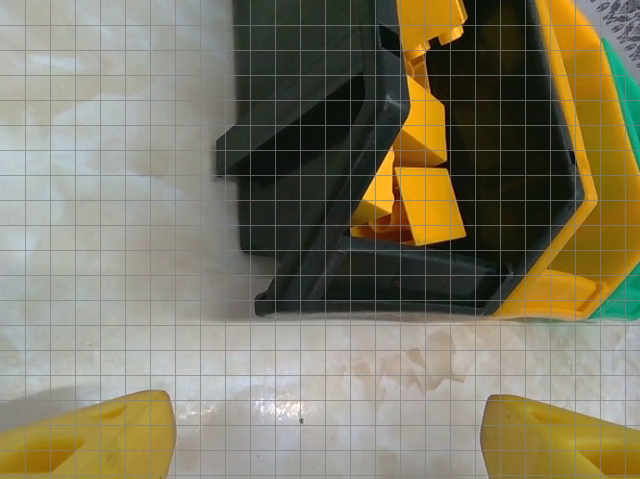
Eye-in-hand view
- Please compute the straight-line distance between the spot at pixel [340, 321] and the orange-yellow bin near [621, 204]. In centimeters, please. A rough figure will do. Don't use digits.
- Twenty centimetres.
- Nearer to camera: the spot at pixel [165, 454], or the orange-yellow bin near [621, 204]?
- The spot at pixel [165, 454].
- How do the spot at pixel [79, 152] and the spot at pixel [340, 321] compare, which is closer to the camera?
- The spot at pixel [79, 152].
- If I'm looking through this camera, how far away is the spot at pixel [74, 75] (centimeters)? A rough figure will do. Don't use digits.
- Thirteen centimetres.
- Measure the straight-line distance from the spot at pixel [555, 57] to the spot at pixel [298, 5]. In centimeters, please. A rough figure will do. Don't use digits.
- Twelve centimetres.
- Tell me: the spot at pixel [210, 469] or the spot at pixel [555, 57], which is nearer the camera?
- The spot at pixel [210, 469].
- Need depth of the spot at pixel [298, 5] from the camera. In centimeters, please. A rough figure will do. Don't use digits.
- Fourteen centimetres.
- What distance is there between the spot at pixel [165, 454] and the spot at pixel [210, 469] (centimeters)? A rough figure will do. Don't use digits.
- Four centimetres.
